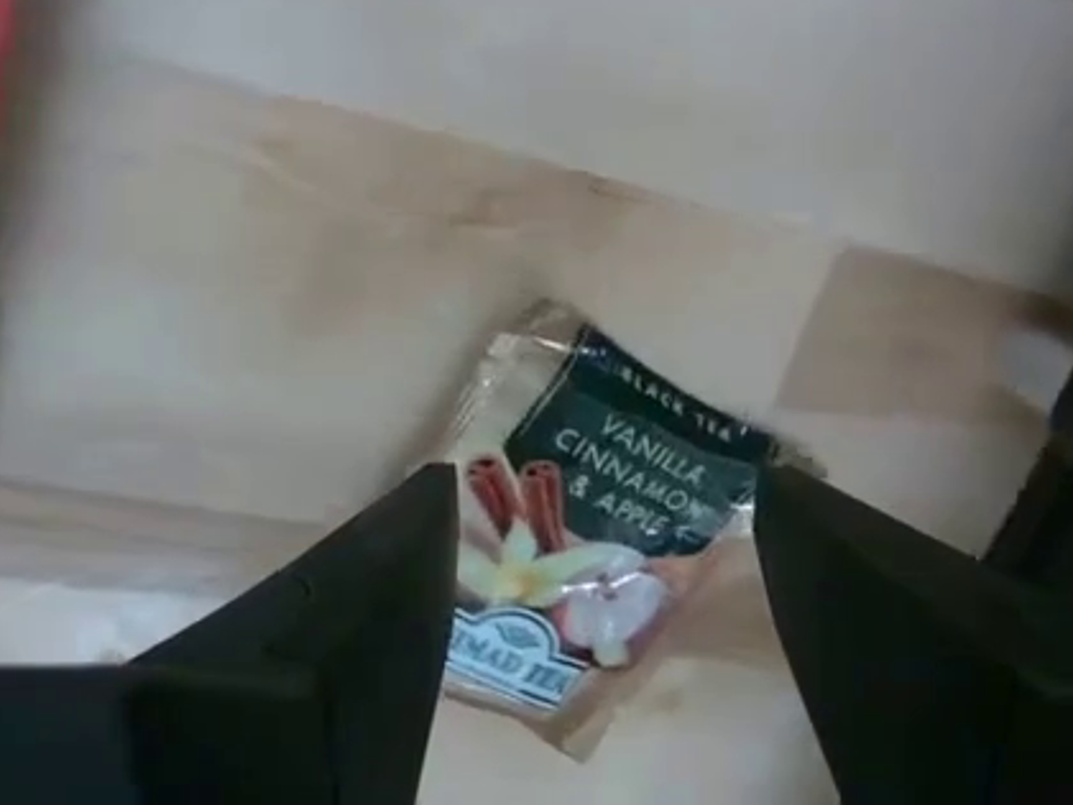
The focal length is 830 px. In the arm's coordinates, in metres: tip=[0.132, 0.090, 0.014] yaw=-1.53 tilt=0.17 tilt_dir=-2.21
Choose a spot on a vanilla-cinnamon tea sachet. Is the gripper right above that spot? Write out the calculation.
Vanilla-cinnamon tea sachet: pixel (609, 468)
Spot straight below the gripper: (582, 411)
Gap right in the image ~ 0.005 m
Gap up in the image ~ -0.010 m
Image right, in the arm's axes = (cos(yaw), sin(yaw)) = (cos(-1.53), sin(-1.53)) = (0.041, -0.999)
Image up, in the arm's axes = (-sin(yaw), cos(yaw)) = (0.999, 0.041)
Move = gap right * image right + gap up * image up = 0.005 * (0.041, -0.999) + (-0.010) * (0.999, 0.041) = (-0.010, -0.005) m
Goal = tip + move = (0.132, 0.090) + (-0.010, -0.005) = (0.122, 0.085) m
Length of the move = sqrt((-0.010)**2 + (-0.005)**2) = 0.011 m
Lined up (within 0.02 m)? 0.011 < 0.02, so yes
